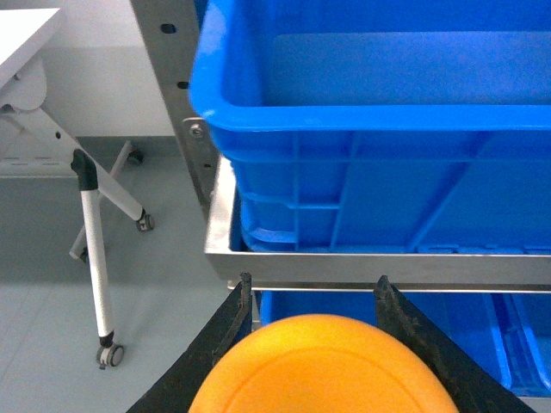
how far is it the surface at x=523, y=310 to the blue box near x=370, y=129
[A] 644 mm
[B] 1332 mm
[C] 151 mm
[D] 311 mm
A
Camera distance of the blue box near x=370, y=129?
[A] 146 mm
[B] 85 mm
A
how far apart the surface at x=458, y=268 and the surface at x=209, y=151
[A] 259 mm
[B] 519 mm
[C] 1041 mm
[D] 2087 mm
A
does the surface at x=209, y=151 sit closer to the lens than the surface at x=523, y=310 does
[A] No
[B] Yes
B
Estimate the true distance between the surface at x=368, y=213 and the surface at x=303, y=284.
[A] 88 mm
[B] 173 mm
[C] 62 mm
[D] 123 mm
D
Between the surface at x=89, y=213 and the surface at x=368, y=213, which is at greater depth?
[A] the surface at x=368, y=213
[B] the surface at x=89, y=213
B
